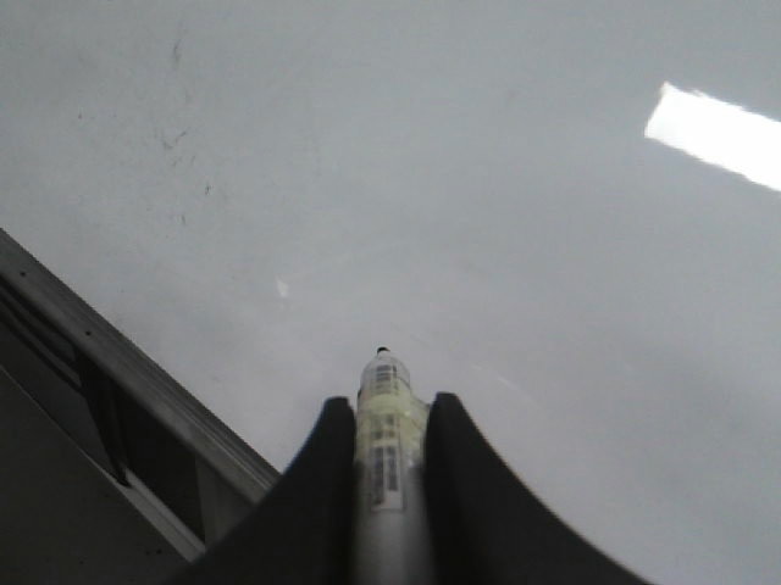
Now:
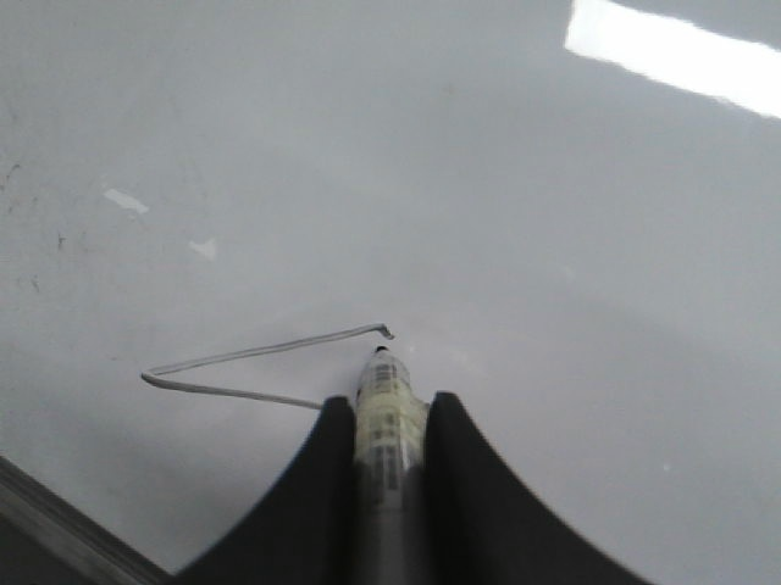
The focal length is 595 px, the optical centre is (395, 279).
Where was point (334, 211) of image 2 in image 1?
[414, 178]
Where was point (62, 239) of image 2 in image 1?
[209, 187]
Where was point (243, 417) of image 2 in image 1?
[324, 330]
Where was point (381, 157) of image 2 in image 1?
[455, 140]
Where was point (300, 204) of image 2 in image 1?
[389, 171]
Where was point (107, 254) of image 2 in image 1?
[241, 200]
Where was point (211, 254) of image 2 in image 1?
[317, 205]
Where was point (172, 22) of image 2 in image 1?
[313, 37]
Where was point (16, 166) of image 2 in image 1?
[184, 132]
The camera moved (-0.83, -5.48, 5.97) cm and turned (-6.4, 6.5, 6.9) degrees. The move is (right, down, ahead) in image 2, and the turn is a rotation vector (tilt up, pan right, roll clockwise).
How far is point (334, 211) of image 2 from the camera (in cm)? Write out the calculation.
Match in image 1: (414, 178)
Lens distortion: small
Corrected for the turn = (414, 178) rotated by (6.4, -6.5, -6.9) degrees = (329, 110)
Shift in y = 110 - 211 = -101 px
Pixels from centre = 110 - 279 = -169 px
Depth = (focal length * move down - pixels from centre * move ahead) / shift = (595 * (-5.48) - (-169) * 5.97) / (-101) = (-3260.6 - (-1008.93)) / (-101) = -2251.67 / (-101) = 22.3 cm
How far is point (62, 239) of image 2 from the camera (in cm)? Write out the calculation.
Match in image 1: (209, 187)
Lens distortion: small
Corrected for the turn = (209, 187) rotated by (6.4, -6.5, -6.9) degrees = (112, 141)
Shift in y = 141 - 239 = -98 px
Pixels from centre = 141 - 279 = -138 px
Depth = (focal length * move down - pixels from centre * move ahead) / shift = (595 * (-5.48) - (-138) * 5.97) / (-98) = (-3260.6 - (-823.86)) / (-98) = -2436.74 / (-98) = 24.9 cm
